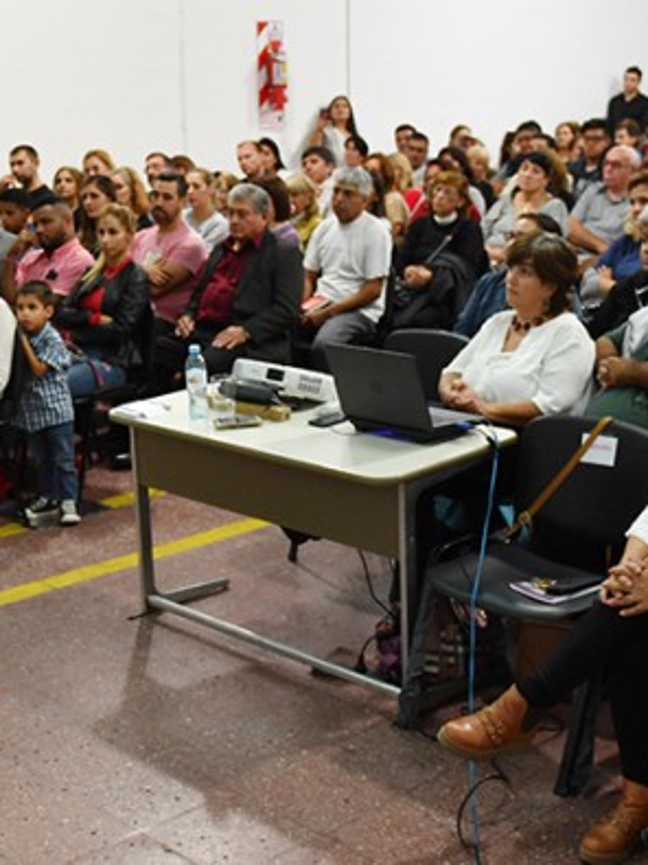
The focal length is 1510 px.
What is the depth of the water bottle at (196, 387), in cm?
453.5
